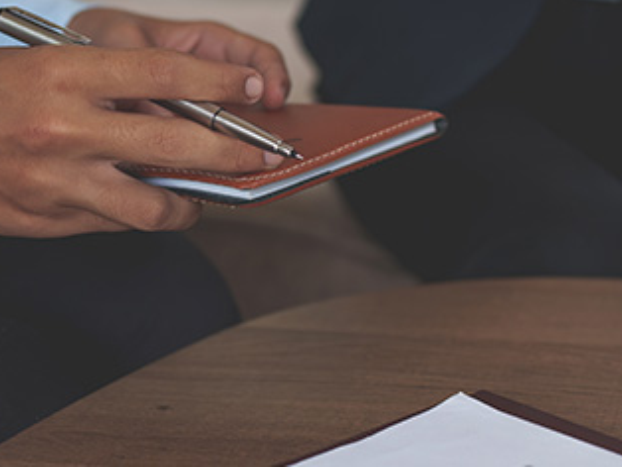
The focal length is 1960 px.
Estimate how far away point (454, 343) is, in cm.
84.6
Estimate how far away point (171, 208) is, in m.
0.806
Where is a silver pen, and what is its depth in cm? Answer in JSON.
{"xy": [185, 107], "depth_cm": 81.2}
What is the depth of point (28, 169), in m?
0.779
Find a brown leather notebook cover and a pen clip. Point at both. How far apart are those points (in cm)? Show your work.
Brown leather notebook cover: pixel (317, 149), depth ≈ 80.7 cm
Pen clip: pixel (42, 24), depth ≈ 85.5 cm
Difference across the image ≈ 13.6 cm
Depth difference = 85.5 - 80.7 = 4.8 cm
Straight-line distance = √(difference across the image² + depth difference²) = √(13.6² + 4.8²) = 14.4 cm
